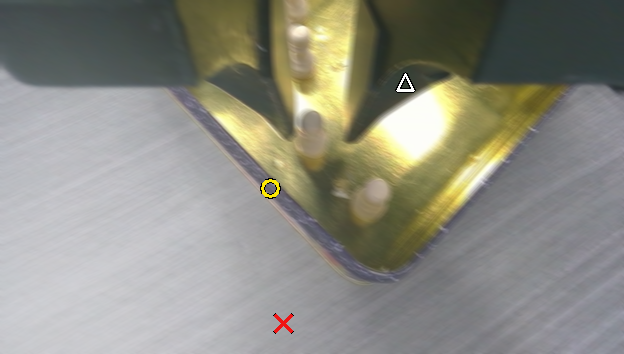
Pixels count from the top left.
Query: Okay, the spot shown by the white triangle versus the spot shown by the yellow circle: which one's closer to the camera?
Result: The nearer one is the spot shown by the white triangle.
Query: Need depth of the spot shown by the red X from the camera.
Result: Roughly 0.143 m from the viewpoint.
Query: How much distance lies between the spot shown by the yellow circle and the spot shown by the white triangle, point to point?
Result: approx 0.055 m
